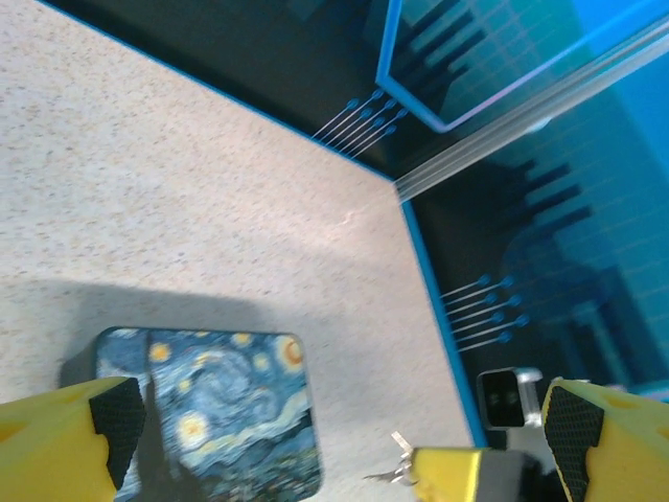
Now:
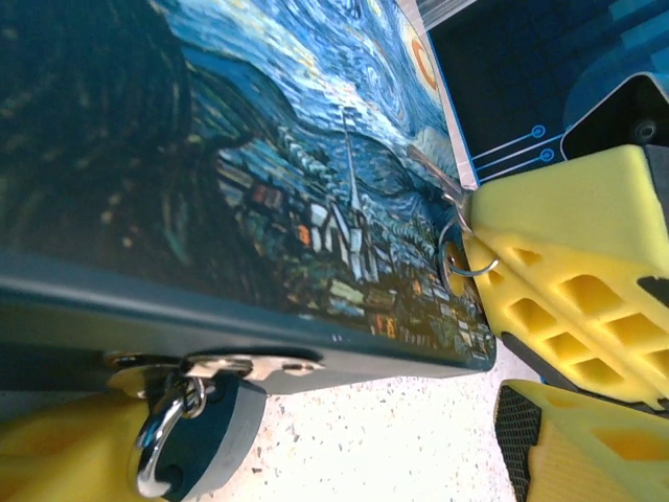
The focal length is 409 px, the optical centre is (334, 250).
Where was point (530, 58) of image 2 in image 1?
[477, 225]
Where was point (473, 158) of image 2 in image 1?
[443, 296]
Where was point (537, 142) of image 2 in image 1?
[484, 288]
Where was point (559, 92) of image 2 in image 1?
[497, 252]
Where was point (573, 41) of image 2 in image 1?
[504, 216]
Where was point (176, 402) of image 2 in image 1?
moved
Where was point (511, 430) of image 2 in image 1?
on the gripper
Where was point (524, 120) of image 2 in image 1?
[475, 270]
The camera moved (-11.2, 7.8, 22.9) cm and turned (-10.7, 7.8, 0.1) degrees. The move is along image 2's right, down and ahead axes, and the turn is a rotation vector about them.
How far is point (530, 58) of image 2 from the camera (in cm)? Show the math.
In image 1: (477, 225)
Lens distortion: small
Without the rotation = (477, 225) rotated by (10.7, -7.8, -0.1) degrees = (420, 149)
Disparity in x = 420 - 530 = -110 px
Pixels from centre = 420 - 334 = 86 px
Depth = (focal length * move right - pixels from centre * move ahead) / disparity = (409 * (-11.2) - 86 * 22.9) / (-110) = (-4580.8 - 1969.4) / (-110) = -6550.2 / (-110) = 59.5 cm
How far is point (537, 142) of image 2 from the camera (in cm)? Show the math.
In image 1: (484, 288)
Lens distortion: small
Without the rotation = (484, 288) rotated by (10.7, -7.8, -0.1) degrees = (423, 211)
Disparity in x = 423 - 537 = -114 px
Pixels from centre = 423 - 334 = 89 px
Depth = (focal length * move right - pixels from centre * move ahead) / disparity = (409 * (-11.2) - 89 * 22.9) / (-114) = (-4580.8 - 2038.1) / (-114) = -6618.9 / (-114) = 58.1 cm
